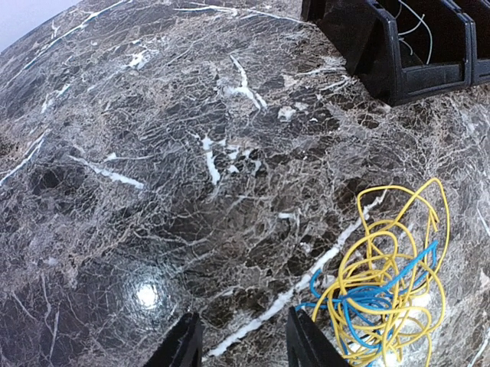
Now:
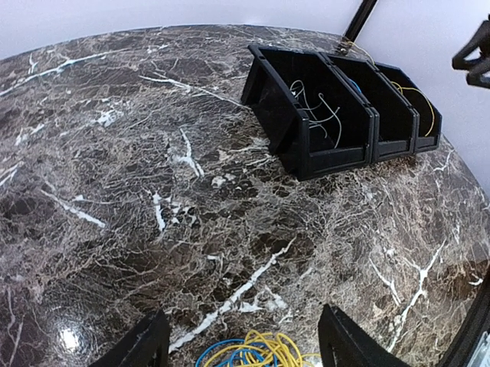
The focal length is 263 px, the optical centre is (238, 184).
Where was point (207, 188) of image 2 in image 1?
[273, 123]
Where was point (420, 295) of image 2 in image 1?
out of view
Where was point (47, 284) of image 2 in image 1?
[80, 266]
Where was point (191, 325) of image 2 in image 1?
[258, 309]
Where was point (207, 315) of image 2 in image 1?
[280, 295]
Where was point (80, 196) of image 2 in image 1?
[113, 155]
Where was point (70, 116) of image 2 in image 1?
[97, 68]
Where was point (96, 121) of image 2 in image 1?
[128, 65]
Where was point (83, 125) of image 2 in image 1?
[112, 73]
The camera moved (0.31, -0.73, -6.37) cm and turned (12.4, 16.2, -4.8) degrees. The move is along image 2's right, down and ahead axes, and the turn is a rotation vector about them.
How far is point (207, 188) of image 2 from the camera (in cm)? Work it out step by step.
In image 1: (273, 123)
Lens distortion: small
With the camera's turn undone = (273, 123) rotated by (-12.4, -16.2, 4.8) degrees = (201, 181)
Parallax in y = 181 - 188 = -7 px, too small to triangulate
Depth ~ 26.7 cm
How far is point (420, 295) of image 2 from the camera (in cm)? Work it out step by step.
In image 1: out of view, so can't triangulate
Depth ~ 25.5 cm
